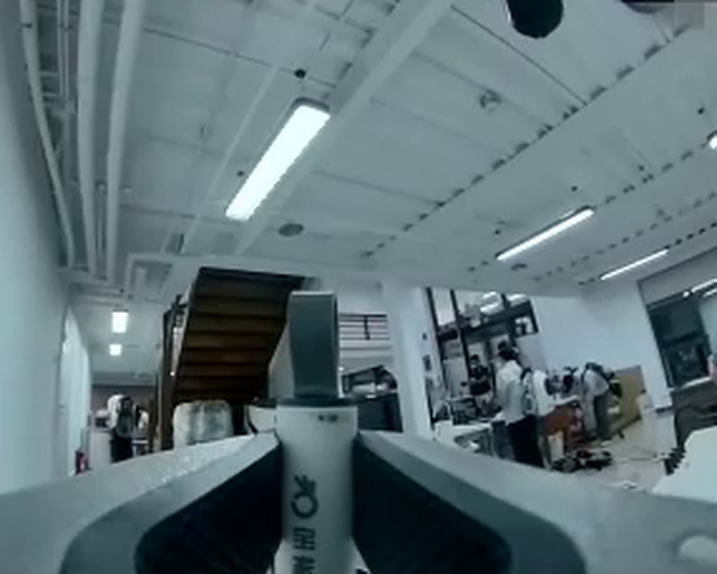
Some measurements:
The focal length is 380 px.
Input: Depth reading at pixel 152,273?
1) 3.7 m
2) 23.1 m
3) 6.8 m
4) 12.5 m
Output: 1) 3.7 m
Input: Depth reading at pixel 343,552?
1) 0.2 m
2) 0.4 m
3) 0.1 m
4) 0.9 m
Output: 3) 0.1 m
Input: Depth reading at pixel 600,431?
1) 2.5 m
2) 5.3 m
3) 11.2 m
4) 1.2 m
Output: 2) 5.3 m
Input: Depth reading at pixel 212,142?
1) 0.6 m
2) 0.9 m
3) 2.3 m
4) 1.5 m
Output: 3) 2.3 m
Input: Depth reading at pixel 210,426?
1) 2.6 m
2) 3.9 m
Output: 2) 3.9 m
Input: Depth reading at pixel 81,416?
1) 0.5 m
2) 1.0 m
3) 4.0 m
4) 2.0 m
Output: 3) 4.0 m
